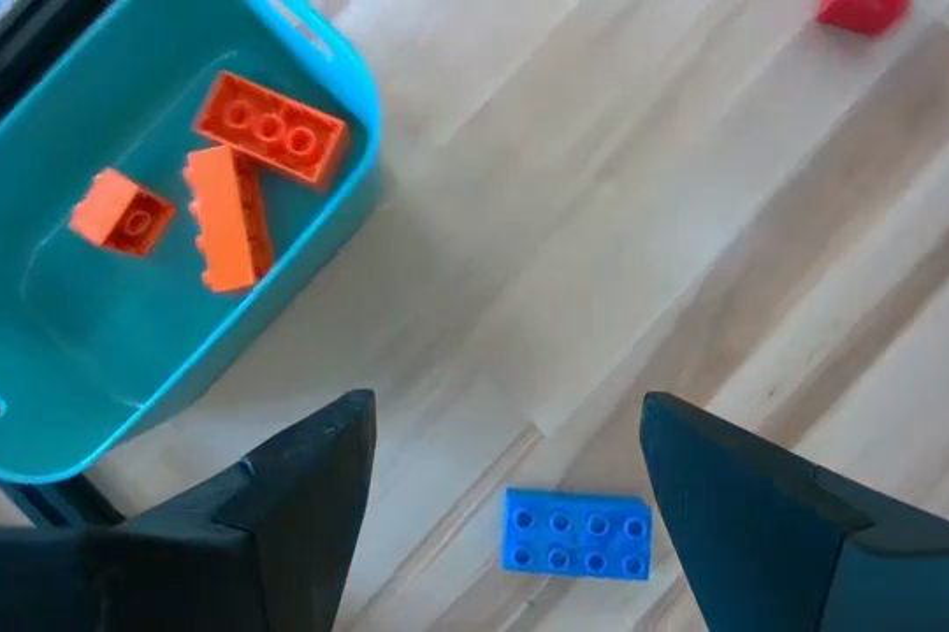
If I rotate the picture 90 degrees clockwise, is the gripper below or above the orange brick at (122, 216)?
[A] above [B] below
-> B
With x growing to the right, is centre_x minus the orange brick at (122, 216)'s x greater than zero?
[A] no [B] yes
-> B
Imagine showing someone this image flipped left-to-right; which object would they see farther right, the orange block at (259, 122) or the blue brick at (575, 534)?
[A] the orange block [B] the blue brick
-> A
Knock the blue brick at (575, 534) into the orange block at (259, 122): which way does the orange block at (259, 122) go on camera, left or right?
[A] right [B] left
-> B
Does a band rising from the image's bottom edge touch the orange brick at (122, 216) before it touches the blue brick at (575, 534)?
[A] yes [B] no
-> B
